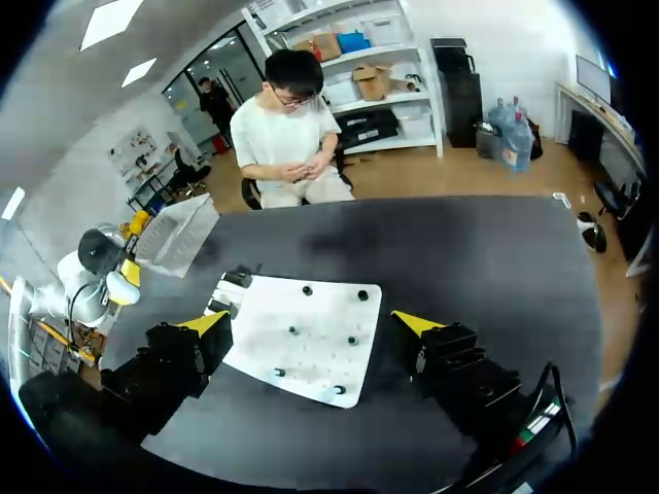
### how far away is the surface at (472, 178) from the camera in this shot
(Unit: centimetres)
128 cm

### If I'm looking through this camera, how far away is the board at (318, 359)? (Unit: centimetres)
23 cm

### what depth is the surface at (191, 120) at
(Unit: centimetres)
378 cm

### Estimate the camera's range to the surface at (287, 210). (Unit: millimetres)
476 mm

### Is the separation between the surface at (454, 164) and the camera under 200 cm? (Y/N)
Y

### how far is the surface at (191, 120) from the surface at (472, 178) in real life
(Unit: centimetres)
522 cm

